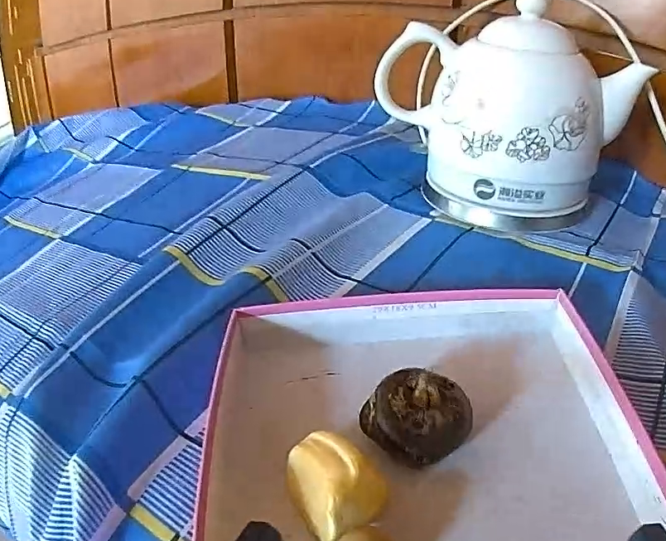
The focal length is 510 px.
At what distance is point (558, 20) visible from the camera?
0.463m

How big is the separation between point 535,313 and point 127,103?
3.184 feet

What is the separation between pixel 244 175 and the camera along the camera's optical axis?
0.507 m

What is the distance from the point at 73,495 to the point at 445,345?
0.207 meters

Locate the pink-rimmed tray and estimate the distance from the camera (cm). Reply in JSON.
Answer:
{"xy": [632, 457], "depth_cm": 18.0}

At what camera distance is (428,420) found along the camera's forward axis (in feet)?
0.666

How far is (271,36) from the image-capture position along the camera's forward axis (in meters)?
0.700

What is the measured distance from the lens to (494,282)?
325 millimetres

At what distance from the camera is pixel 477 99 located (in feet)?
1.181

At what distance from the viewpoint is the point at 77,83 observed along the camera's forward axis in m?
1.047

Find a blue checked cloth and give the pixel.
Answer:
[127, 275]

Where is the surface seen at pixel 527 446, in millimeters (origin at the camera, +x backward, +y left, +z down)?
(-209, -88, 79)

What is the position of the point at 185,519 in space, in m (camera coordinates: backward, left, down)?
(-0.197, 0.069, 0.102)

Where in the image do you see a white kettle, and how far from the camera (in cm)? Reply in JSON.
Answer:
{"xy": [512, 118], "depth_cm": 34.7}

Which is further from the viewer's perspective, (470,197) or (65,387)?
(470,197)

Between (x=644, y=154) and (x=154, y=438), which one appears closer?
(x=154, y=438)

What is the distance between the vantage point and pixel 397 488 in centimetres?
20.0

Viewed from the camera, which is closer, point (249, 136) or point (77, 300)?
point (77, 300)

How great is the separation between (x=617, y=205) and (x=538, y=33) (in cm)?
19.4

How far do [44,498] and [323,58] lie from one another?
0.621 m
